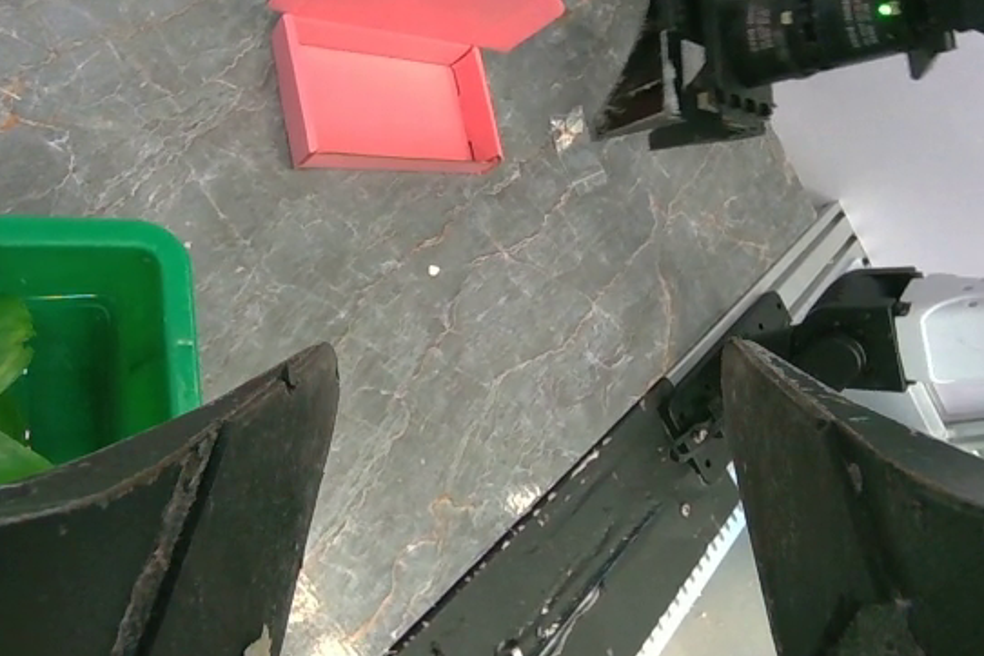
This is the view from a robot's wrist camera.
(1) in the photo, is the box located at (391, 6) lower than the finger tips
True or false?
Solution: false
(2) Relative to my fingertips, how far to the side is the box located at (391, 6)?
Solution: 75 millimeters to the left
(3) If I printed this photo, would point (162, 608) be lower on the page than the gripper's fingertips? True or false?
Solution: true
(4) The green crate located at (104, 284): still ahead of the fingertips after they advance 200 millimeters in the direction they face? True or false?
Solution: false
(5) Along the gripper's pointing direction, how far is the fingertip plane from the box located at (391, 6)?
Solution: 275 millimeters
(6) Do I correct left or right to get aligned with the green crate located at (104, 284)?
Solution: left
